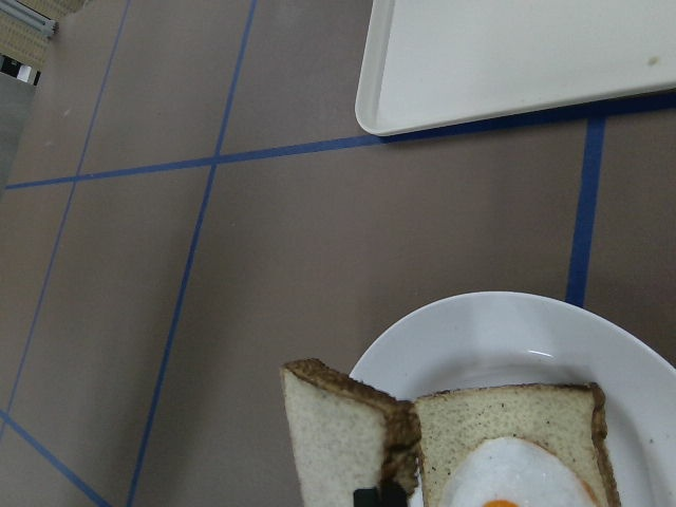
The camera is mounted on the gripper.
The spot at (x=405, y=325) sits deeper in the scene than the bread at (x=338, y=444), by 14.8cm.
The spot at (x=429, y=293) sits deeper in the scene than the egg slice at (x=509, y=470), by 9.4cm.
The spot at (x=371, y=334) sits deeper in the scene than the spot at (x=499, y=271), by 5.1cm.
